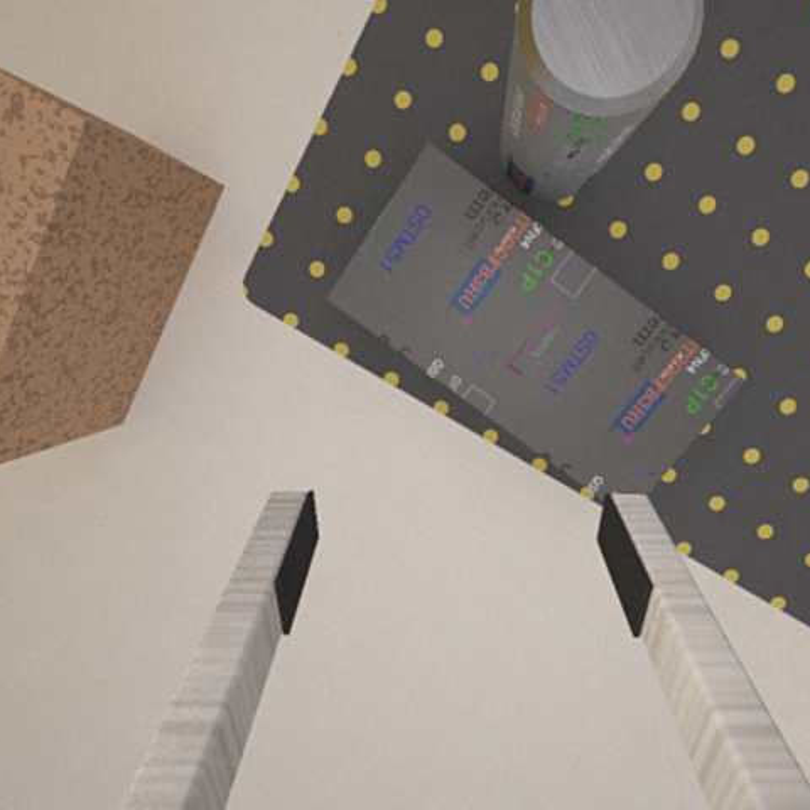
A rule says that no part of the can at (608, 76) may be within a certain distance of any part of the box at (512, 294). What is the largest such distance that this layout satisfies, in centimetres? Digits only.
1.2
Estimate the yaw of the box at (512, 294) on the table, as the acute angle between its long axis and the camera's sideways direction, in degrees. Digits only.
35
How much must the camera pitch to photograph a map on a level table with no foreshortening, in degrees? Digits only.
13
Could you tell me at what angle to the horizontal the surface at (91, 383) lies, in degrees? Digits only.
90
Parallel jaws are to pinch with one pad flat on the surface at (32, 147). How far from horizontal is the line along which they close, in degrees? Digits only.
90
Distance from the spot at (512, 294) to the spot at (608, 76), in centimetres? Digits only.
11.8
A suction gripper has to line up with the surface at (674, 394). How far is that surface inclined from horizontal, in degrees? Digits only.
0
